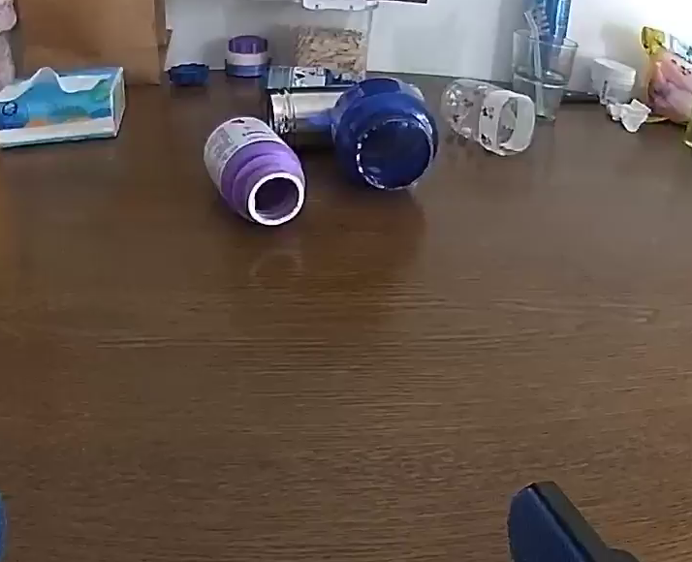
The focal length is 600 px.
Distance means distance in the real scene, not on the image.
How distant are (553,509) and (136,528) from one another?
19.9cm

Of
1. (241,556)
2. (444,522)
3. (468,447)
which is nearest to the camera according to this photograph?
(241,556)

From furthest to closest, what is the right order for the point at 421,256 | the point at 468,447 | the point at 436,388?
the point at 421,256 → the point at 436,388 → the point at 468,447

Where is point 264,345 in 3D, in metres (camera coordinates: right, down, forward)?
(-0.047, 0.037, 0.340)

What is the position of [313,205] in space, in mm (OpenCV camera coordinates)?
(-26, -61, 483)

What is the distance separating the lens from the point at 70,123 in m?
0.554

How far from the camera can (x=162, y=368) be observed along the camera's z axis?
0.317m

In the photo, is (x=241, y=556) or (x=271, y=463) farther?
(x=271, y=463)

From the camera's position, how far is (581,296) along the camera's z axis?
0.414 meters

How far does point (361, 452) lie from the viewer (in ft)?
0.932

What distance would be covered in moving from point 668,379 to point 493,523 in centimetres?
17.7

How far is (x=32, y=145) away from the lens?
56.1cm

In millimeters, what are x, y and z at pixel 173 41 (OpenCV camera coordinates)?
(-238, -349, 787)

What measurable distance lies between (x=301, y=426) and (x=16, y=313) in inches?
7.94

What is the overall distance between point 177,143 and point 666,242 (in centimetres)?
48.3

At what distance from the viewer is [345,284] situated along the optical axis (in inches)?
15.60

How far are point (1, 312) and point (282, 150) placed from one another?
227 millimetres

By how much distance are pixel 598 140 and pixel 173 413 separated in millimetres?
636

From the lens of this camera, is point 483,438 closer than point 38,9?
Yes

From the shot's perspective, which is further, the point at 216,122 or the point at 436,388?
the point at 216,122

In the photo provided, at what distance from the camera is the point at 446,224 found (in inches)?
18.85

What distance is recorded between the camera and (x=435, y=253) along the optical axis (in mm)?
438

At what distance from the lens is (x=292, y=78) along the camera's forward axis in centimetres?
58.8
